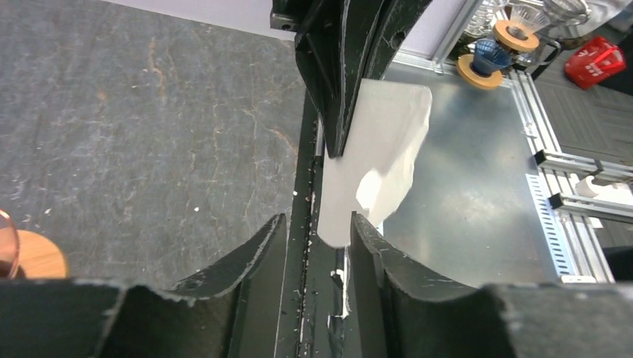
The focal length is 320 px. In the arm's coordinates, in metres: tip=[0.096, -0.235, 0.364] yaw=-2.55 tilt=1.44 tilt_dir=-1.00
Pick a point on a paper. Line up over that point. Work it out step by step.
Paper: at (368, 175)
Going straight down, the gripper lands at: (275, 326)
Gap right in the image: about 0.028 m
Gap up in the image: about 0.028 m
Image right, in the arm's axes = (cos(yaw), sin(yaw)) = (cos(-2.55), sin(-2.55)) = (-0.830, -0.558)
Image up, in the arm's axes = (-sin(yaw), cos(yaw)) = (0.558, -0.830)
Move = gap right * image right + gap up * image up = 0.028 * (-0.830, -0.558) + 0.028 * (0.558, -0.830) = (-0.008, -0.039) m
Target = tip + move = (0.096, -0.235) + (-0.008, -0.039) = (0.088, -0.274) m
Length of the move = sqrt((-0.008)^2 + (-0.039)^2) = 0.040 m
Lined up already (within 0.02 m)? 0.040 >= 0.02, so no
